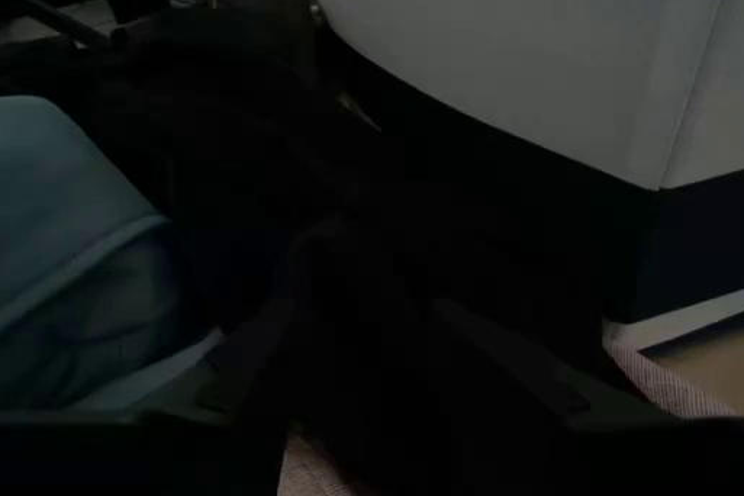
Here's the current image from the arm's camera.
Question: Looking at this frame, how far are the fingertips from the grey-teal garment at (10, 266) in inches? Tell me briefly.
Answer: Something like 5 inches.

